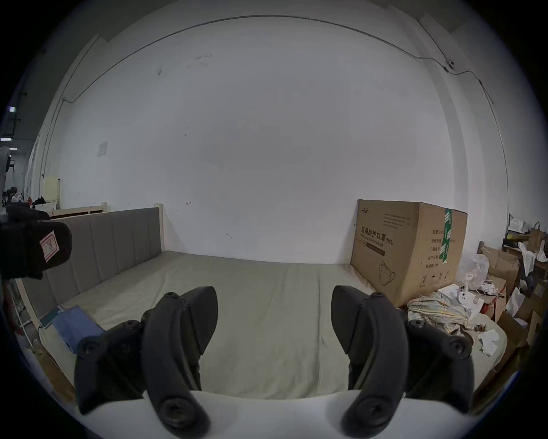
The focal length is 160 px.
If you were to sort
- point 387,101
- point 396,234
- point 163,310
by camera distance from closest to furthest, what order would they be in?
point 163,310 → point 396,234 → point 387,101

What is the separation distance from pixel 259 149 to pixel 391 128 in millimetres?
1124

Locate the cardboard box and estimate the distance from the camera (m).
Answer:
[406, 245], 0.560 m

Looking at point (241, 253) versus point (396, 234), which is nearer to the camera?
point (396, 234)

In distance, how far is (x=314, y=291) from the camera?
2.440 ft

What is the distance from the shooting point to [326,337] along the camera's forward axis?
0.431 meters

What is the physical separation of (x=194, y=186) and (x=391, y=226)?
4.187 feet

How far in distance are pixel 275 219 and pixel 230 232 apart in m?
0.332

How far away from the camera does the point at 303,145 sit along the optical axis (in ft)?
3.428

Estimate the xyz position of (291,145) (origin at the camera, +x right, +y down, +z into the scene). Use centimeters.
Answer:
(12.3, -51.8, 104.6)

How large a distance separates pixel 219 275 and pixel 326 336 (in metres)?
0.643

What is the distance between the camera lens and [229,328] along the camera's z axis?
459mm

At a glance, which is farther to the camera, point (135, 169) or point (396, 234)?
point (135, 169)

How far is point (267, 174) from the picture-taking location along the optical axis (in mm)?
1075

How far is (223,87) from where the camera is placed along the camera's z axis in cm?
97.9

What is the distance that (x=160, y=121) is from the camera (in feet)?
3.285

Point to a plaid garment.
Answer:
[439,308]

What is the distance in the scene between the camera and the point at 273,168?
3.509ft

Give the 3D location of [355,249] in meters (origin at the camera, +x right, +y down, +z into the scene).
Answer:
(0.601, 0.219, 1.086)
